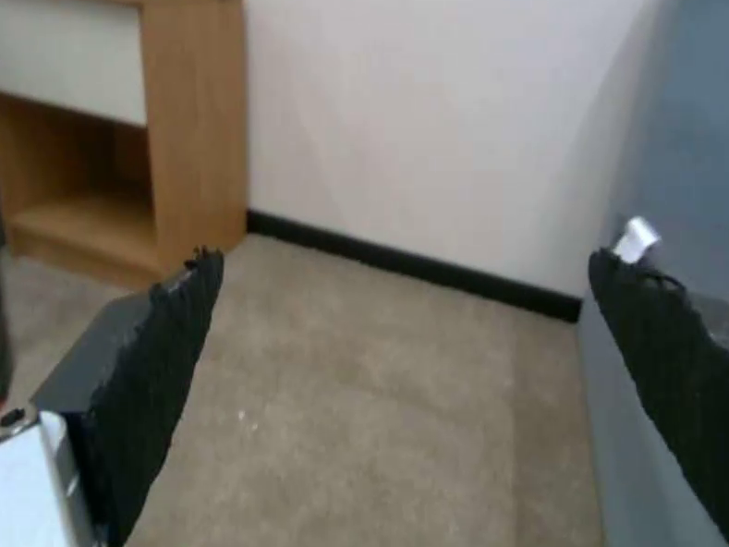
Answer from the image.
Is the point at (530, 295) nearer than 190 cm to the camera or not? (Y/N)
Y
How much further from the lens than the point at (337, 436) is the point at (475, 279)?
33.2 cm
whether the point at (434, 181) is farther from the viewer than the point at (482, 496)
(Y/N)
Y
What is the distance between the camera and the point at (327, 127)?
104.8 cm
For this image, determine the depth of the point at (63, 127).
104.1 cm
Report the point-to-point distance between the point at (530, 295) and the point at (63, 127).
110.5 cm
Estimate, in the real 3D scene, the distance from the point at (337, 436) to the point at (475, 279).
48.1 cm
